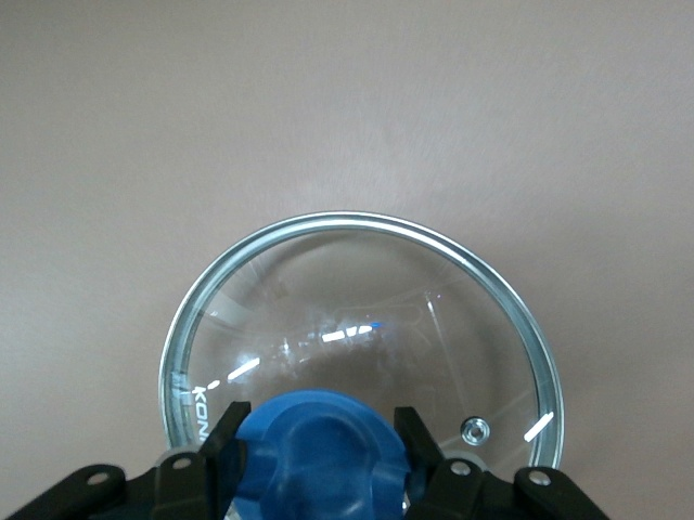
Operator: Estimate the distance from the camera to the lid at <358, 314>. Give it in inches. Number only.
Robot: 8.3
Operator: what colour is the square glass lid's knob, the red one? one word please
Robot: blue
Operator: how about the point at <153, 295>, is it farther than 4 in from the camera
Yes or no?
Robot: yes
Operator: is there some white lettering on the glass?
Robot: yes, near the left edge
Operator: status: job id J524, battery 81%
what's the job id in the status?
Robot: J524
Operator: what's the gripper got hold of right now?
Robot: the knob of a glass lid
